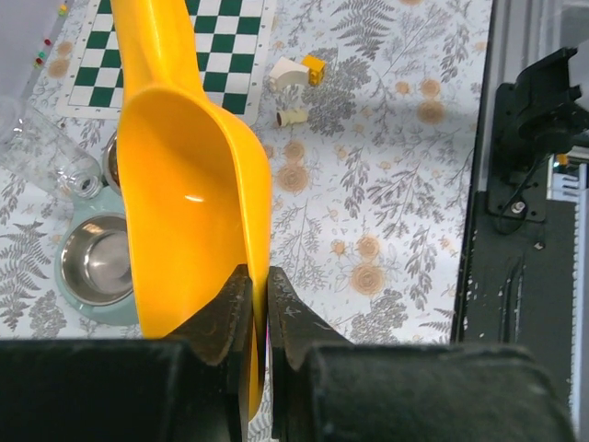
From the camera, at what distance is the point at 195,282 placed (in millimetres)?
171

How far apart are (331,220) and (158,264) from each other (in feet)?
1.291

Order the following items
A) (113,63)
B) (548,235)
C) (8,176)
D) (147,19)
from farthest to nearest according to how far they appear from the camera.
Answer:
1. (113,63)
2. (8,176)
3. (548,235)
4. (147,19)

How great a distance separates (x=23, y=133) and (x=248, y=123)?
0.303 metres

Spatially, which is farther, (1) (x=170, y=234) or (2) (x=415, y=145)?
(2) (x=415, y=145)

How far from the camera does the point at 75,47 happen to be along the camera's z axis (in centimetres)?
65.6

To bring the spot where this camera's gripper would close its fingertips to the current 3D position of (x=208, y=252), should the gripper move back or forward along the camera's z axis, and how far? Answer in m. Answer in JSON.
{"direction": "forward", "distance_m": 0.025}

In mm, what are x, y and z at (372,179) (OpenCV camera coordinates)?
(106, -58, 556)

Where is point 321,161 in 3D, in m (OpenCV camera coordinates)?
(0.037, -0.084, 0.568)

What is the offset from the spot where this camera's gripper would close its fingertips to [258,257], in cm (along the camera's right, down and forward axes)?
(0.1, -0.9, -2.1)

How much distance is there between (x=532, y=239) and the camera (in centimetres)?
51.6

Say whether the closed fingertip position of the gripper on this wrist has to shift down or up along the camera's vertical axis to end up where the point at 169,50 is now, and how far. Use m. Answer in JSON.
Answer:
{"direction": "up", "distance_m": 0.081}

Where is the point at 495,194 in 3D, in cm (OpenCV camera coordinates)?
(25.9, -3.4, 53.0)

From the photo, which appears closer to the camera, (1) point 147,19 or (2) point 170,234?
(1) point 147,19

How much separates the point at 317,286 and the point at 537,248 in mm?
276

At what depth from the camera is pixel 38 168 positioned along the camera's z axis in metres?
0.428

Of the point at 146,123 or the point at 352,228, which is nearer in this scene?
the point at 146,123

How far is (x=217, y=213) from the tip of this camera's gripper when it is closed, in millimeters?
40

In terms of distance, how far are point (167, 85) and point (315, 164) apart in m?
0.442

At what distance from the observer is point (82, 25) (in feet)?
2.198

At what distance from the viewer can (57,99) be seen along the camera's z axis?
625mm

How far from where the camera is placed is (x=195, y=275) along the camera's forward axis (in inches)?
6.75

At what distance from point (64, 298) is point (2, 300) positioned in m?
0.096

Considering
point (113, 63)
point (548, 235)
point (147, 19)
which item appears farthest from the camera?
point (113, 63)

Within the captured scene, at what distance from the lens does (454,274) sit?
51.2cm

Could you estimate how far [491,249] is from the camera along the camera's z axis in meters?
0.518

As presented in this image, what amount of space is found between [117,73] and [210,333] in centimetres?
67.2
